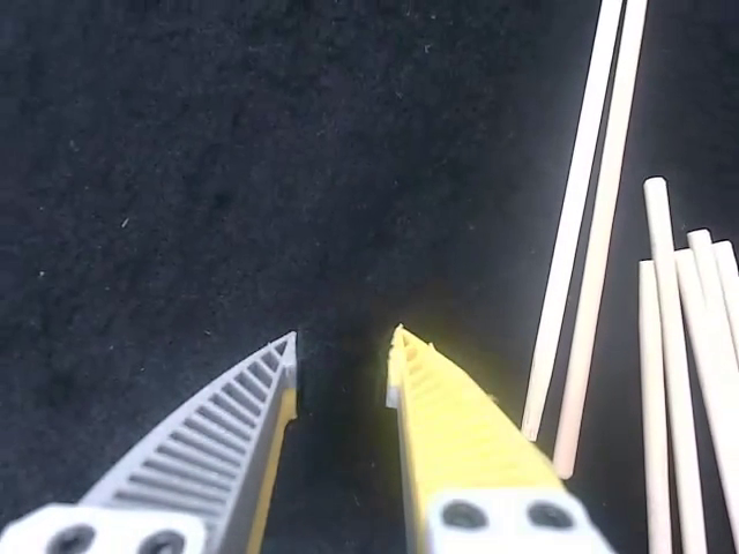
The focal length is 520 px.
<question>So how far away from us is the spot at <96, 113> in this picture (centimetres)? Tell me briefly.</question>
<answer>The scene depth at the spot at <96, 113> is 15.7 centimeters.</answer>
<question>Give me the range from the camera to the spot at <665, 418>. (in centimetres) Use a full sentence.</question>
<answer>Relative to the camera, the spot at <665, 418> sits at a depth of 15.2 centimeters.</answer>
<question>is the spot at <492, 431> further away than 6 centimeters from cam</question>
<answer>Yes</answer>
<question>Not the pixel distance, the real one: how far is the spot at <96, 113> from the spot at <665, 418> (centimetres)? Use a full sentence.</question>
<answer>Going straight from the spot at <96, 113> to the spot at <665, 418> covers 18.9 centimeters.</answer>
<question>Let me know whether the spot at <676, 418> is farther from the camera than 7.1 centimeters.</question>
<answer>Yes</answer>
